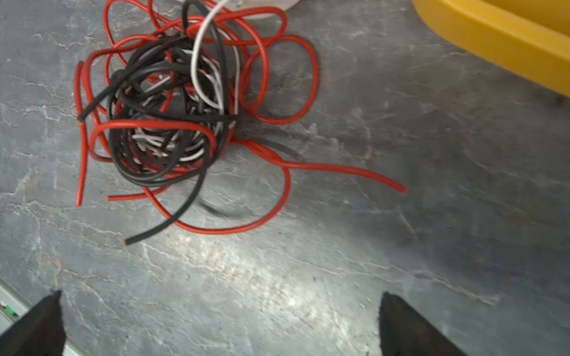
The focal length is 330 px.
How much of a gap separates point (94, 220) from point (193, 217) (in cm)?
8.6

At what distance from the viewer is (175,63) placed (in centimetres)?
16.5

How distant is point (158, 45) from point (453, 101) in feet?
0.51

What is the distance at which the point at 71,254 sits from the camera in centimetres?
24.1

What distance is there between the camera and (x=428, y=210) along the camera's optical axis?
0.19m

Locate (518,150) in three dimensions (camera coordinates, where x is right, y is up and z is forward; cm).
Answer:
(10.5, 1.4, 17.7)

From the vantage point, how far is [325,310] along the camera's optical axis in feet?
0.66

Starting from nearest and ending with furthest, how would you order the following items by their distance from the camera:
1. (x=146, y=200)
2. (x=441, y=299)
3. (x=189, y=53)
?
(x=189, y=53), (x=441, y=299), (x=146, y=200)

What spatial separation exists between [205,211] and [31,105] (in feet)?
0.62

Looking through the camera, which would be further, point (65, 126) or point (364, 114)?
point (65, 126)

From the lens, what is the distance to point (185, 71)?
0.541 feet

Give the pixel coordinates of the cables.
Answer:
(177,98)

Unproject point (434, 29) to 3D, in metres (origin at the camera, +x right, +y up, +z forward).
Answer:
(0.069, 0.067, 0.166)

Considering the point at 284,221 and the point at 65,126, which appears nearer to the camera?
the point at 284,221

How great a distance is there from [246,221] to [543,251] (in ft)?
0.46

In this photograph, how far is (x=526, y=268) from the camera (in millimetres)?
180

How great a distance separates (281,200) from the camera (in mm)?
201

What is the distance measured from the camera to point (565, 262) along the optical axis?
176mm
